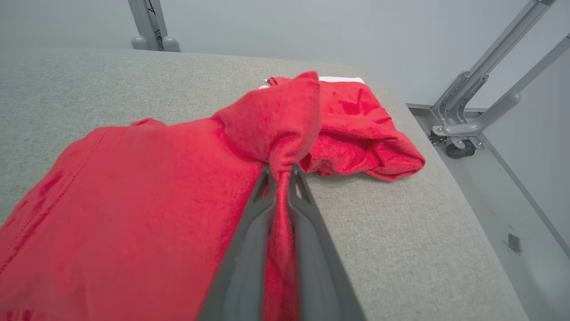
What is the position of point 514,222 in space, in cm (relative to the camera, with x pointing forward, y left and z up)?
(63.1, -69.9, -20.2)

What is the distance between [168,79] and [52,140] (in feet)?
0.446

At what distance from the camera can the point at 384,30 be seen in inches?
23.94

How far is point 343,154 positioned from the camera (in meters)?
0.196

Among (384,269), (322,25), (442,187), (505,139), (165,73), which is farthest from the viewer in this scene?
(505,139)

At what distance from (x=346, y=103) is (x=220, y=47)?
48.9cm

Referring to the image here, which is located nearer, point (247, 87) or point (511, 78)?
point (247, 87)

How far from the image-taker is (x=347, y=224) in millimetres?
196

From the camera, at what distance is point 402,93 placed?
2.592 feet

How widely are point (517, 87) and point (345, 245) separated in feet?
2.861

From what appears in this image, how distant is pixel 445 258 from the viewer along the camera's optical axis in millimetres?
197

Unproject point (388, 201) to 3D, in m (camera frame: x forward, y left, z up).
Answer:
(0.219, -0.105, -0.045)

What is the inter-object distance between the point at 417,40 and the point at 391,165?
2.048ft

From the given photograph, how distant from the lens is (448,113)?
32.82 inches

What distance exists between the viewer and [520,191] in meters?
0.637

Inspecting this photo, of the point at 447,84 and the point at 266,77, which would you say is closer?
the point at 266,77

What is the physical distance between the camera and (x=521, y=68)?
714 millimetres

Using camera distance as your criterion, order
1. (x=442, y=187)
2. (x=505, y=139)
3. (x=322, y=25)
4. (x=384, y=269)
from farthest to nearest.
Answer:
(x=505, y=139) > (x=322, y=25) > (x=442, y=187) > (x=384, y=269)

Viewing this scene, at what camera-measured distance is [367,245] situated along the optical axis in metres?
0.188

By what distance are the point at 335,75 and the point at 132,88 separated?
29.2 centimetres

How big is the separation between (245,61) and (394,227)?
30.9 cm

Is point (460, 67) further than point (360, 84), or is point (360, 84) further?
point (460, 67)

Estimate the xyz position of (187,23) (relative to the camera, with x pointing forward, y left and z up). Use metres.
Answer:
(0.544, 0.246, 0.336)
